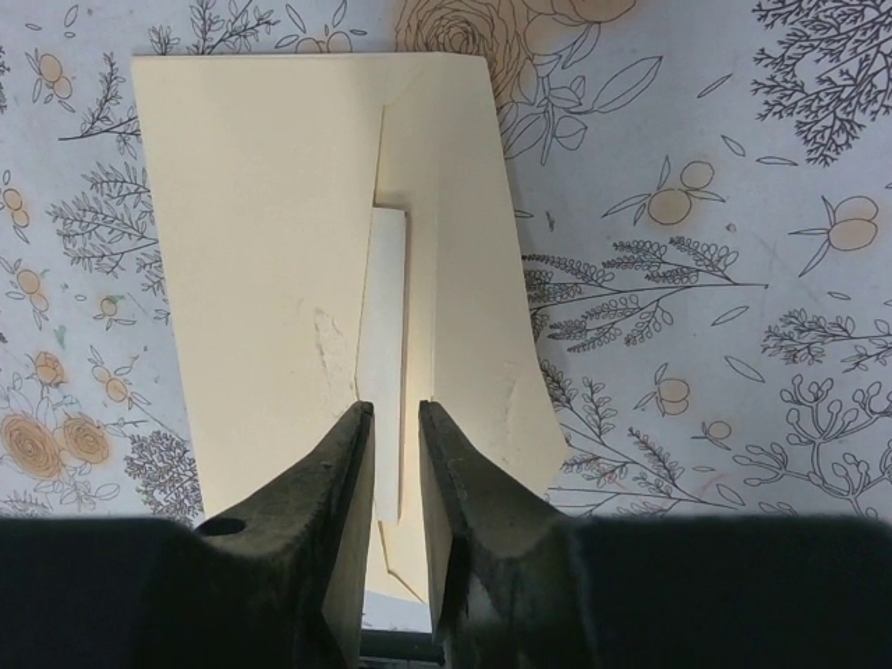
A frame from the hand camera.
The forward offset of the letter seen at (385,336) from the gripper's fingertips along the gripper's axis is 6 centimetres.
